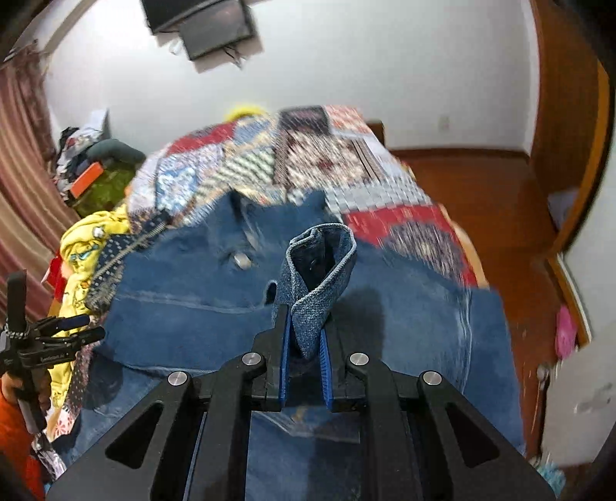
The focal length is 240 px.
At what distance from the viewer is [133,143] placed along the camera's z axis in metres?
1.27

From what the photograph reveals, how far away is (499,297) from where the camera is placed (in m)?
0.17

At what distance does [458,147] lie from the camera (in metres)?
1.24

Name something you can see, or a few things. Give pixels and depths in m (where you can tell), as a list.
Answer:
- denim jacket (320,262)
- patchwork bedspread (308,162): 0.480 m
- wooden floor (481,200): 0.964 m

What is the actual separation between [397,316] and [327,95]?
1320 mm

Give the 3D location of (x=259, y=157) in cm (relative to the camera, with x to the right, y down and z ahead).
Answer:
(-8.7, -20.7, 47.1)

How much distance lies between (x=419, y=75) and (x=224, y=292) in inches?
57.98

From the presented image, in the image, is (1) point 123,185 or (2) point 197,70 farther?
(1) point 123,185

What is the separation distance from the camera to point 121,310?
0.919 ft

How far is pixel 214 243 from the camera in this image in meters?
0.30

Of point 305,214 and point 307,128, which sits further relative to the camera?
point 307,128

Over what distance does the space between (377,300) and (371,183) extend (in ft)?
0.88

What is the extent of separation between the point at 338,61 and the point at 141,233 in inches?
48.67

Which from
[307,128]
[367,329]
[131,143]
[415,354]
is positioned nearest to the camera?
[415,354]

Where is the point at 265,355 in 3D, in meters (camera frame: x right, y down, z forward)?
(-0.012, 0.036, 0.078)

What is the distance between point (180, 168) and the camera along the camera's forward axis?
22.49 inches

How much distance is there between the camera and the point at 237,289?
0.874ft

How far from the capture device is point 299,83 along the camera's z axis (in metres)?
1.06
